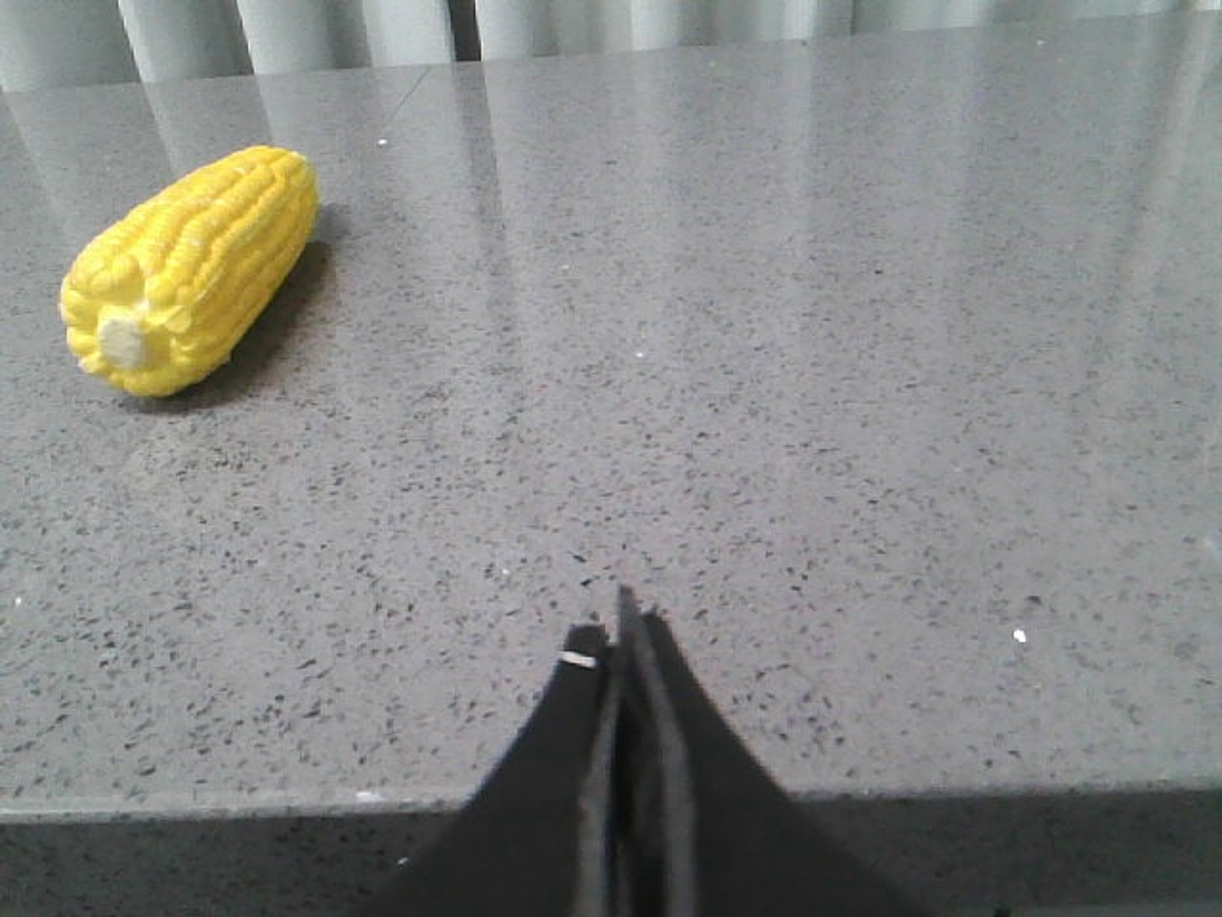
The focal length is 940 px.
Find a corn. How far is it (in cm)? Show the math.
Location: (159, 297)
Endpoints: (147, 201), (244, 331)
Span in pixels = √((244 - 147)² + (331 - 201)²) = 162 px
Real span ≈ 5.0 cm
Distance from the camera = focal length · real span / span in pixels = 940 · 5.0 / 162 = 29.0 cm
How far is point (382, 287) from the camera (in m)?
0.366
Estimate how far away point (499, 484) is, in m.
0.251
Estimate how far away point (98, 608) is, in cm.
22.0
